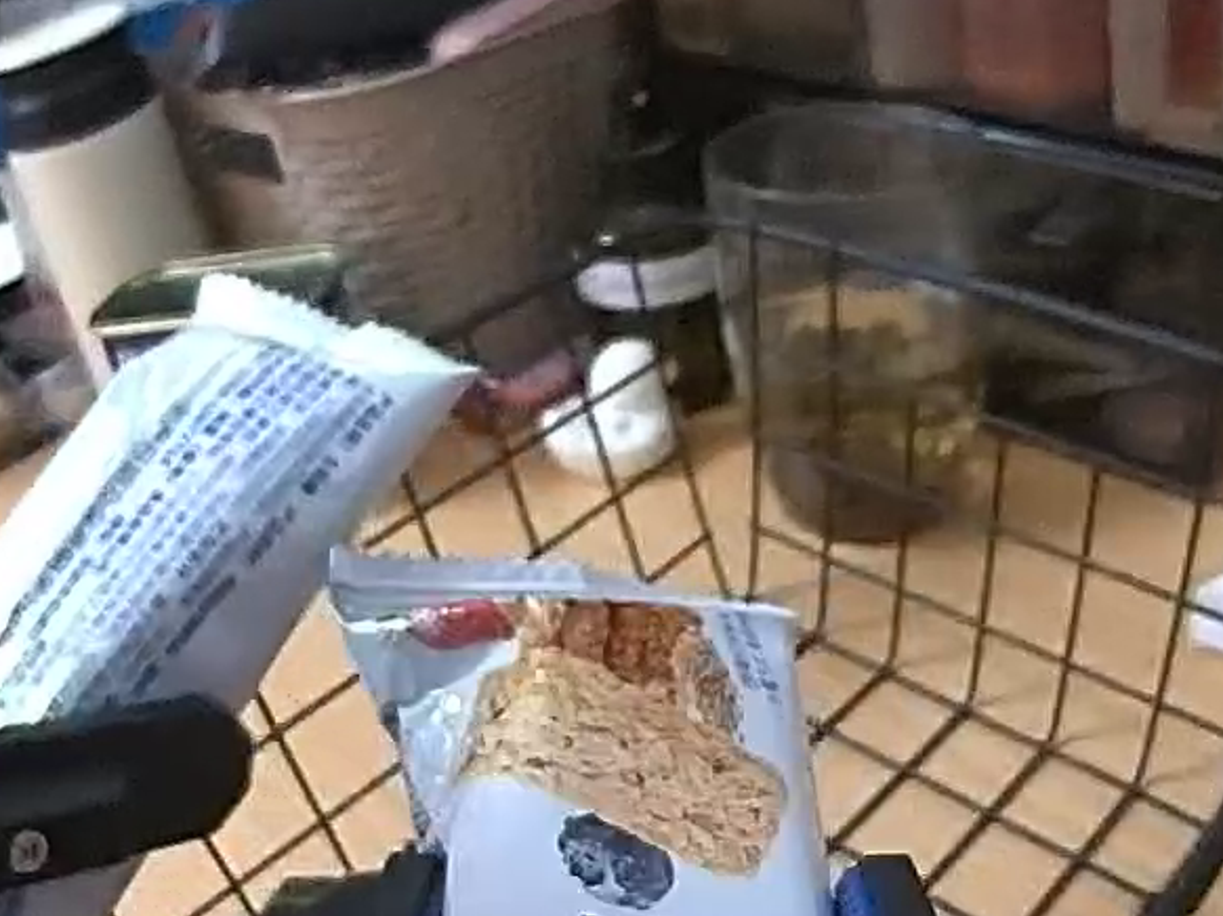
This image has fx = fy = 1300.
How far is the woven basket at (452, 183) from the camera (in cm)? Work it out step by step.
Physical size ~ 15.9 cm
Opposite edges: (224, 235), (610, 135)
Size in pixels = sqrt((610 - 224)**2 + (235 - 135)**2) = 399 px
Depth = focal length * physical size / size in pixels = 1300 * 15.9 / 399 = 51.8 cm
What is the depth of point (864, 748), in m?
0.369
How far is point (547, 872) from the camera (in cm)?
10.4
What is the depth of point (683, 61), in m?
0.478
